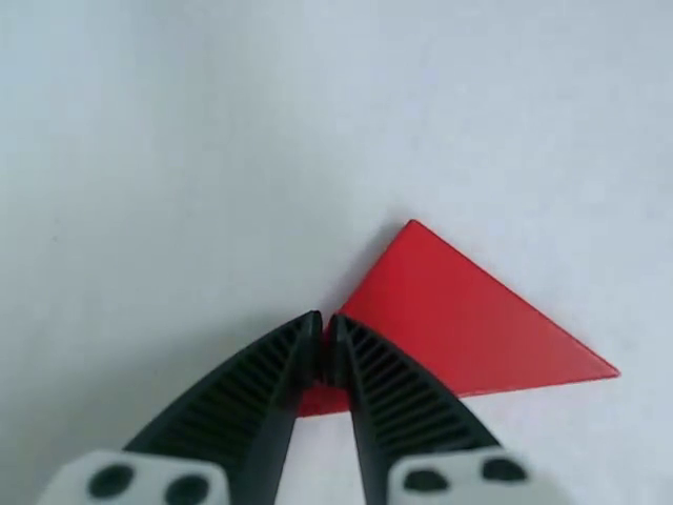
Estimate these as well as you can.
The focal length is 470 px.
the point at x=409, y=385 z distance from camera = 98 mm
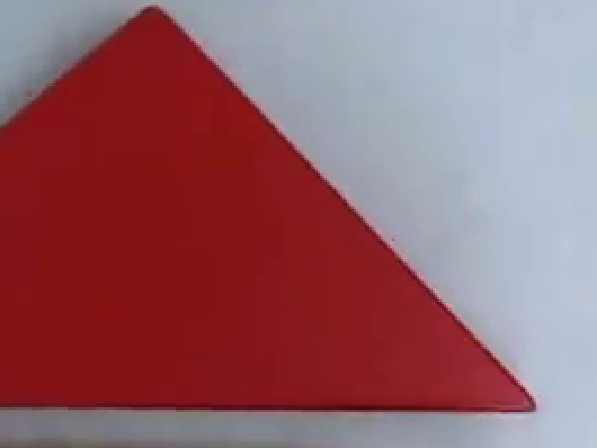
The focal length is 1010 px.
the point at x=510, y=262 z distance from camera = 139 mm
